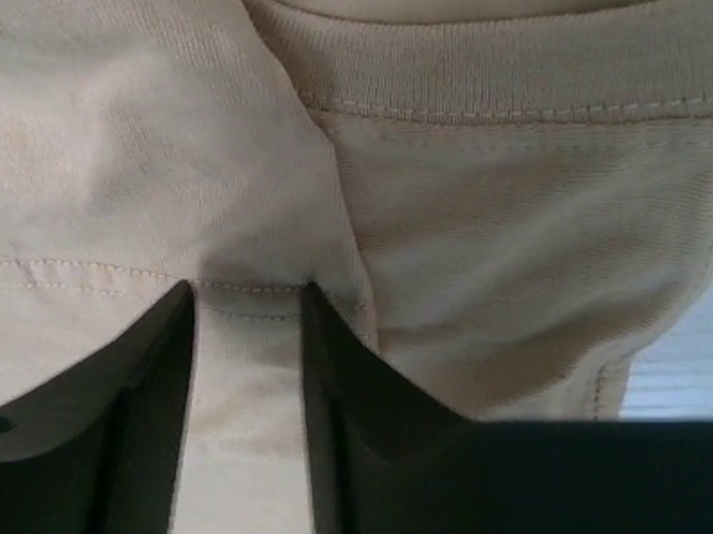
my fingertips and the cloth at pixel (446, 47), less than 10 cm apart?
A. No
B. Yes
B
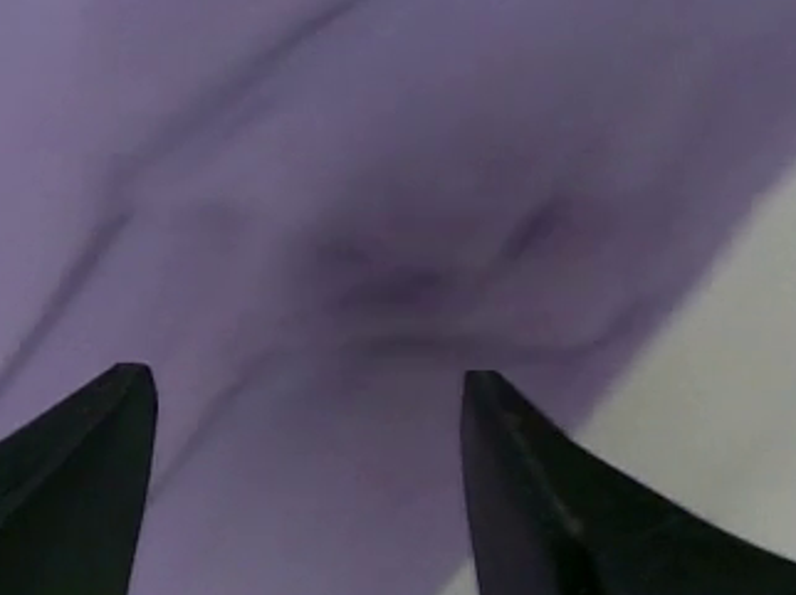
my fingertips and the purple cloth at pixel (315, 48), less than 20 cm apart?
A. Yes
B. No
A
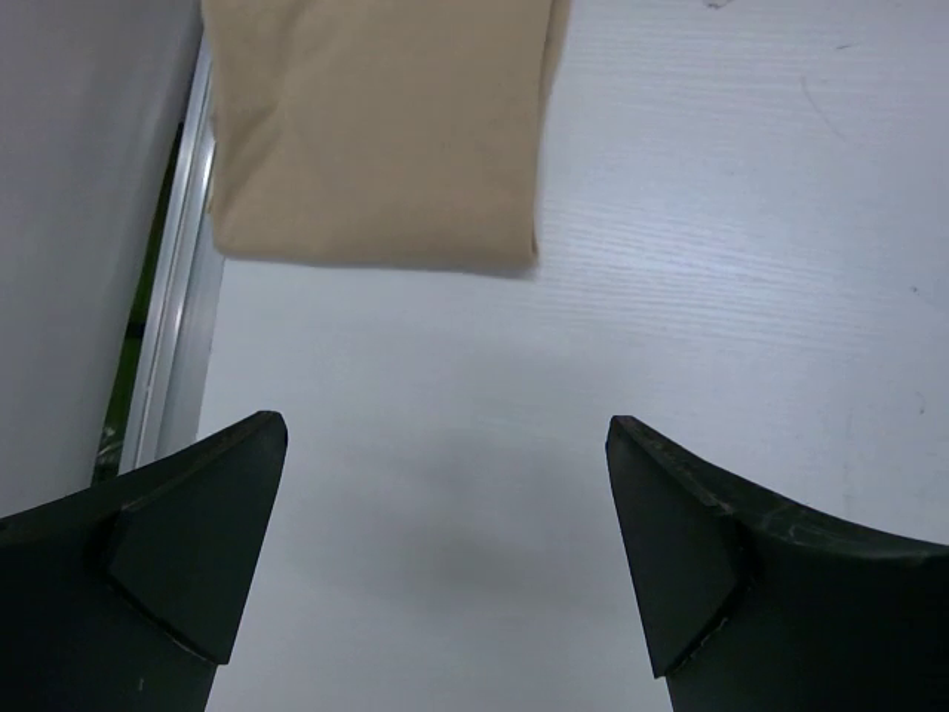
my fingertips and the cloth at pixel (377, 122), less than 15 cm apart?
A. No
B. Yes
A
